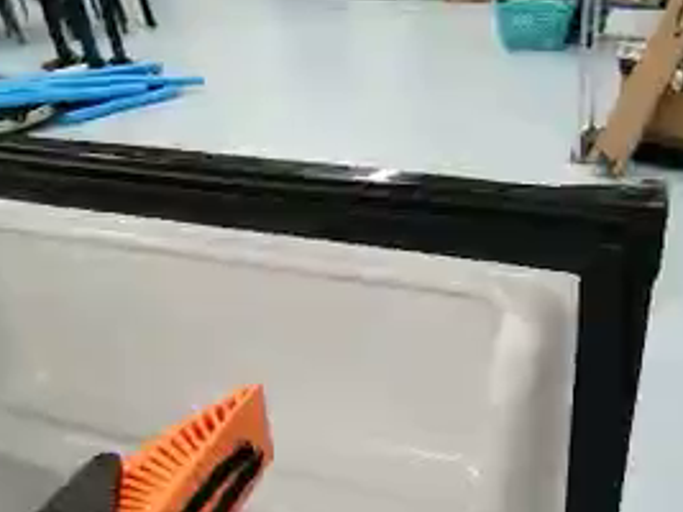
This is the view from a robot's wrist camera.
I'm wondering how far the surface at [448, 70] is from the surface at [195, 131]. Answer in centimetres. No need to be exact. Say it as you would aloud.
One hundred sixty-three centimetres

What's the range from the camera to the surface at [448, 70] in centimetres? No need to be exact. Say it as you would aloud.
Three hundred eighty-seven centimetres

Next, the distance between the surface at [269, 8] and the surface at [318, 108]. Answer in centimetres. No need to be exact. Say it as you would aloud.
Three hundred fifty-two centimetres

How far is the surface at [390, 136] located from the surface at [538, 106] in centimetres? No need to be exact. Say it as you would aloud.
Eighty-six centimetres

